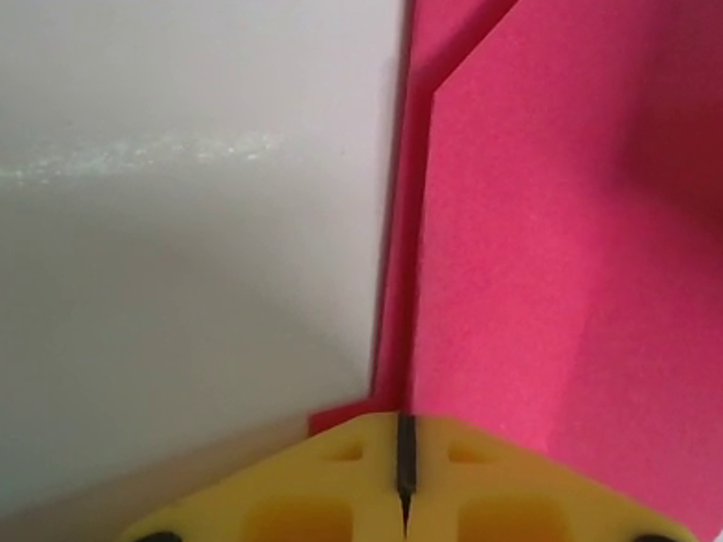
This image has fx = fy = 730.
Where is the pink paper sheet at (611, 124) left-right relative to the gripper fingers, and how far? Right 3.5cm
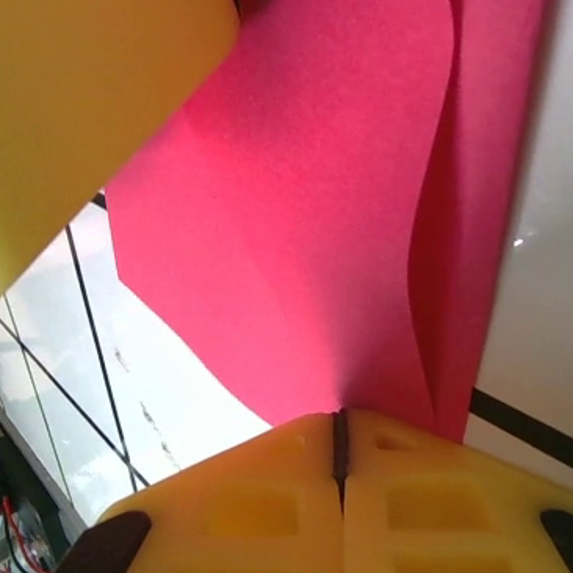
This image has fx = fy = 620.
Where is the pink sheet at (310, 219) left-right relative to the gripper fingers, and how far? Left 0.5cm
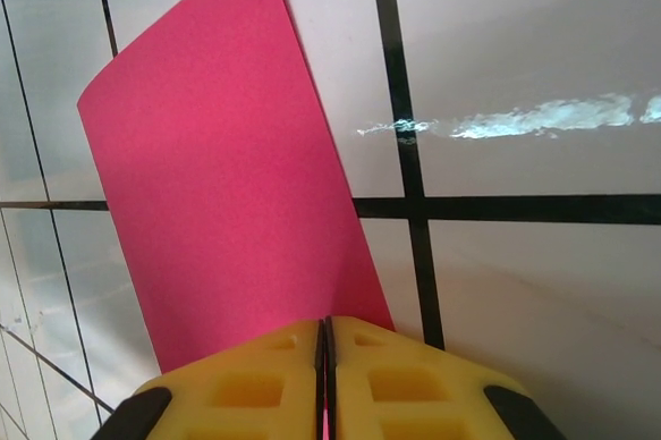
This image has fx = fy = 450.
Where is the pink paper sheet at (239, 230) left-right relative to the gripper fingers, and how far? Left 2.1cm
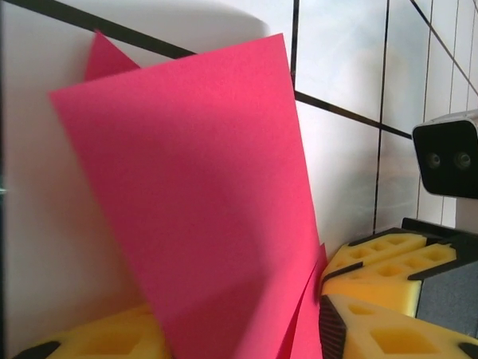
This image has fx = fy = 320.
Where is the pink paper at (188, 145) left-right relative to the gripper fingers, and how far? Left 1.8cm
